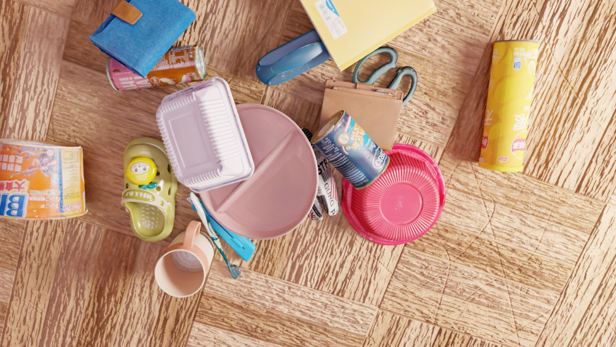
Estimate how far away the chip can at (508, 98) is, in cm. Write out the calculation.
Edge pixels: (517, 40), (501, 171)
Actual size across the view: about 22.3 cm
Size in the image = sqrt((517 - 501)^2 + (171 - 40)^2) = 132 px
Focal length: about 440 px
Distance = focal length * actual size / size in the image = 440 * 22.3 / 132 = 74.3 cm
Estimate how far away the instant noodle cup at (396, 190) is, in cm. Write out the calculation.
Edge pixels: (342, 194), (445, 194)
Actual size across the view: about 18.1 cm
Size in the image = 445 - 342 = 103 px
Distance = focal length * actual size / size in the image = 440 * 18.1 / 103 = 77.3 cm
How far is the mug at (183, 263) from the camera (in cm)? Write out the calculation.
Edge pixels: (208, 236), (165, 293)
Actual size across the view: about 12.2 cm
Size in the image = sqrt((208 - 165)^2 + (293 - 236)^2) = 71 px
Distance = focal length * actual size / size in the image = 440 * 12.2 / 71 = 75.6 cm
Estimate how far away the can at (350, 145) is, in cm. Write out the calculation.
Edge pixels: (323, 123), (378, 177)
Actual size across the view: about 12.3 cm
Size in the image = sqrt((378 - 323)^2 + (177 - 123)^2) = 77 px
Distance = focal length * actual size / size in the image = 440 * 12.3 / 77 = 70.3 cm
